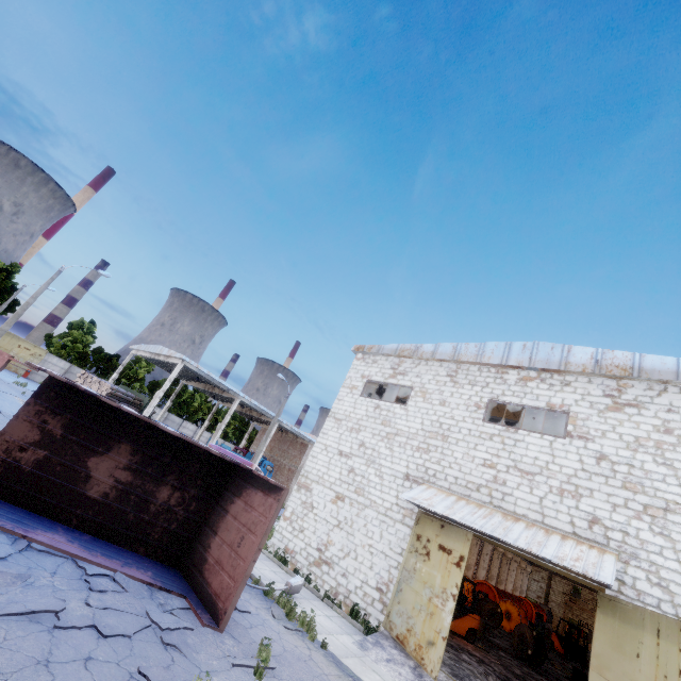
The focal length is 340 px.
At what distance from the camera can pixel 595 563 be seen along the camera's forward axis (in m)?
9.09

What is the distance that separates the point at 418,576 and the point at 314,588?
14.4 feet

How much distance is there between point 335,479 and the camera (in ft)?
52.7

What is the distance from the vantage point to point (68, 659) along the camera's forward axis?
4832mm

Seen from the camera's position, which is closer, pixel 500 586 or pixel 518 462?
pixel 518 462

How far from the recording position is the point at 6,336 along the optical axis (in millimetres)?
40875

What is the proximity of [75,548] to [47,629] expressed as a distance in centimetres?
284

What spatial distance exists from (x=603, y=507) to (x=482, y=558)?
33.7m

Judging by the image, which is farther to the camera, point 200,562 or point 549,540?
point 549,540

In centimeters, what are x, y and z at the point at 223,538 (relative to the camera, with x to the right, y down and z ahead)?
(-297, 506, 868)

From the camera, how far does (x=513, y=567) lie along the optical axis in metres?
46.1

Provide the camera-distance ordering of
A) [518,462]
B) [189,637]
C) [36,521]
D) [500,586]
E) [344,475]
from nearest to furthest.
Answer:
[189,637], [36,521], [518,462], [344,475], [500,586]

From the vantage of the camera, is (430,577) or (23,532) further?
(430,577)

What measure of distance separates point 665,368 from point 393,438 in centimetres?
1008

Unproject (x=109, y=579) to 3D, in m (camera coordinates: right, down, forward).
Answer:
(-4.97, 5.13, 7.32)

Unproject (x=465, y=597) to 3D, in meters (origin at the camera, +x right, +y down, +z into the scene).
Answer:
(5.99, 12.31, 16.31)

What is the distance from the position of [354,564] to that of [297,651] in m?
5.64

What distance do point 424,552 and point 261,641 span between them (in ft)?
21.7

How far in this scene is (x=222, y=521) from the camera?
9.08 meters

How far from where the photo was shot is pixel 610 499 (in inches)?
410

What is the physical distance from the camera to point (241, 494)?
9.27m

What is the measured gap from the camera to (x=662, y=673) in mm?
7223

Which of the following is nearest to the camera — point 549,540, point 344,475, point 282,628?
point 282,628
